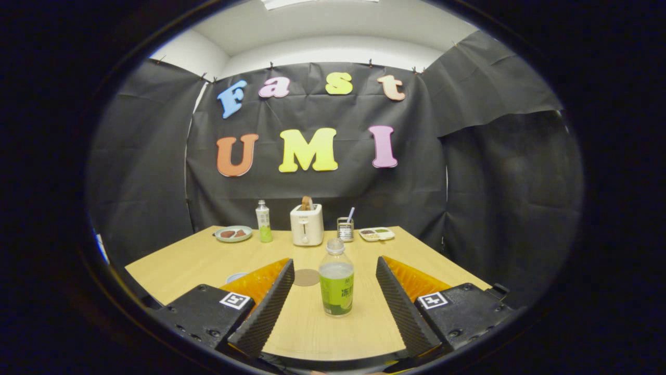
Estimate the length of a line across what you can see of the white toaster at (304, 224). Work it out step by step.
Actual size ≈ 12.8 cm
Opposite edges: (291, 225), (323, 224)
Size in pixels = √((323 − 291)² + (225 − 224)²) = 32 px
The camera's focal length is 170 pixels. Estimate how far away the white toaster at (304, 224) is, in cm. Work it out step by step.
Distance from the camera = focal length × actual size ÷ size in pixels = 170 × 12.8 ÷ 32 = 68.0 cm
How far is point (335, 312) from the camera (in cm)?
23.2
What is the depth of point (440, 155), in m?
0.925
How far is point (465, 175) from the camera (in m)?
0.761
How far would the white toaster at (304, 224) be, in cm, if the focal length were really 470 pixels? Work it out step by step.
Distance from the camera = focal length × actual size ÷ size in pixels = 470 × 12.8 ÷ 32 = 188.0 cm
